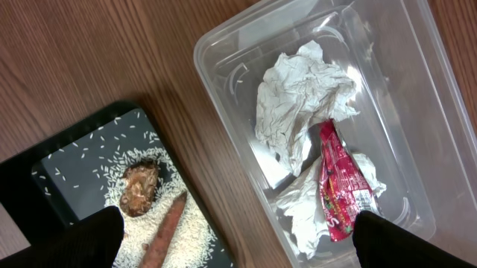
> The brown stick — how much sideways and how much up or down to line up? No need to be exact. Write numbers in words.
Left by one hundred one millimetres; down by one hundred eighty-five millimetres.
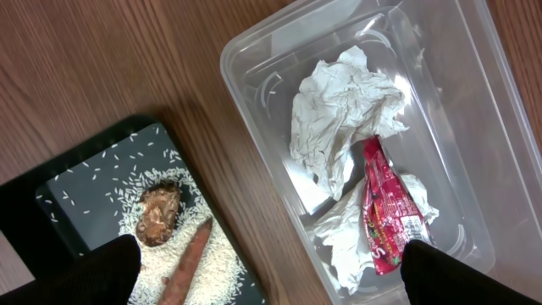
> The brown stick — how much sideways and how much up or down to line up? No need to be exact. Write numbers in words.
Left by one hundred one millimetres; down by one hundred eighty-five millimetres.
